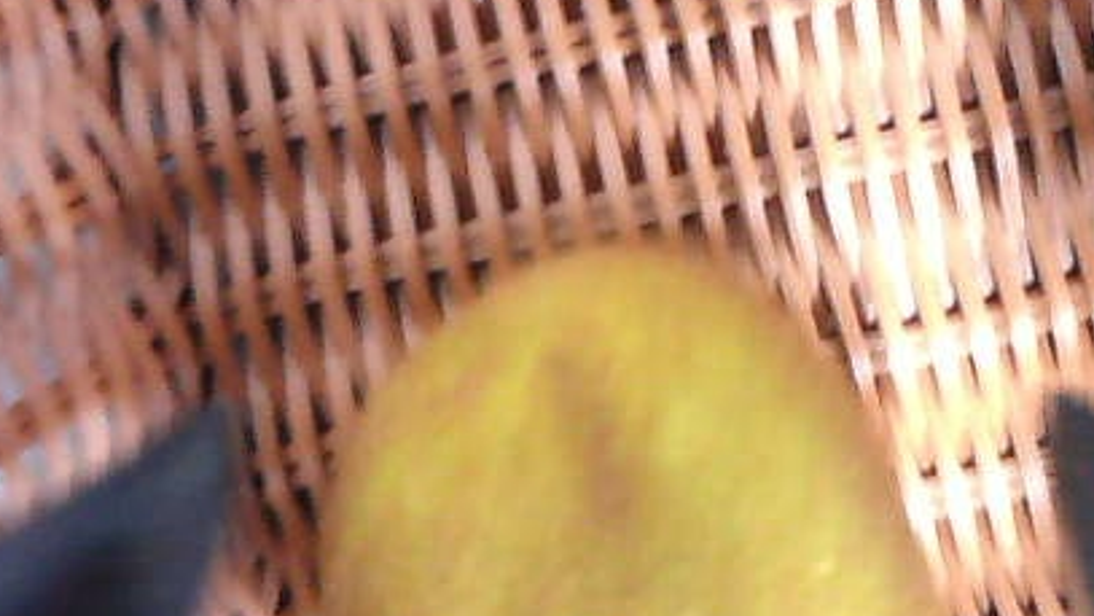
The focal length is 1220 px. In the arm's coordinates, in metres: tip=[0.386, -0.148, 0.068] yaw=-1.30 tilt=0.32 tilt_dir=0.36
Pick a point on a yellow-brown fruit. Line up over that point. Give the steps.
Yellow-brown fruit: pixel (627, 536)
Where the gripper would land: (656, 427)
Gap right in the image ≈ -0.002 m
Gap up in the image ≈ -0.005 m
Image right, in the arm's axes = (cos(yaw), sin(yaw)) = (cos(-1.30), sin(-1.30)) = (0.267, -0.964)
Image up, in the arm's axes = (-sin(yaw), cos(yaw)) = (0.964, 0.267)
Move = gap right · image right + gap up · image up = -0.002 · (0.267, -0.964) + (-0.005) · (0.964, 0.267) = (-0.005, 0.001) m
New position = tip + move = (0.386, -0.148) + (-0.005, 0.001) = (0.381, -0.147) m
Length of the move = √((-0.005)² + 0.001²) = 0.005 m
Already lined up (within 0.02 m)? 0.005 < 0.02, so yes
